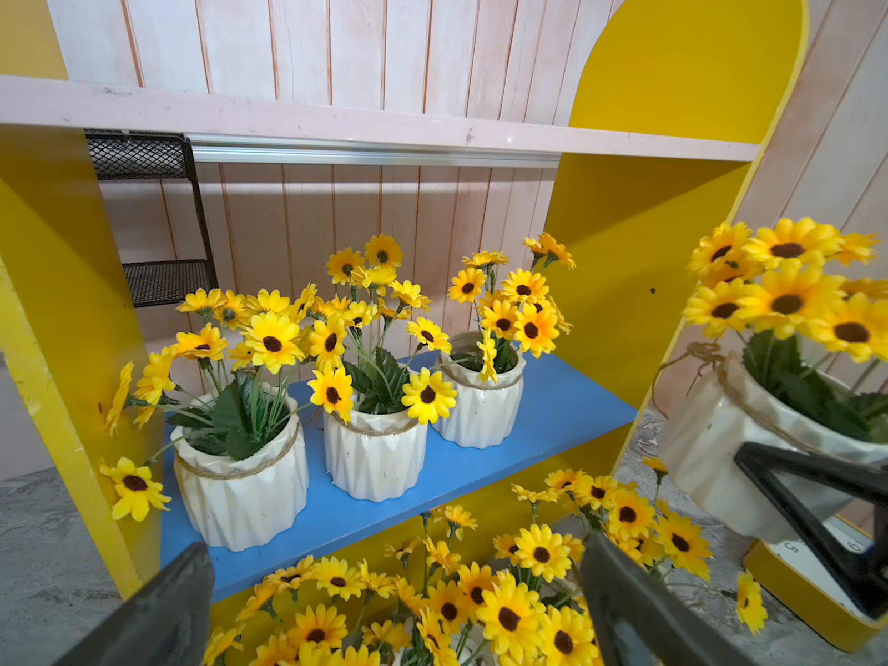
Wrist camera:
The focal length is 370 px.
Query: Can you confirm the shelves near (46, 288) lies to the right of the end effector? Write 1 for yes and 0 for no.
Result: 0
Query: Should the gripper go up or down in the onboard camera view so it's aimed squarely at the shelves near (46, 288)?
Result: up
Query: How much approach distance remains between the fingertips and the shelves near (46, 288)? Say it as you would aloud.
Result: eighty-nine millimetres
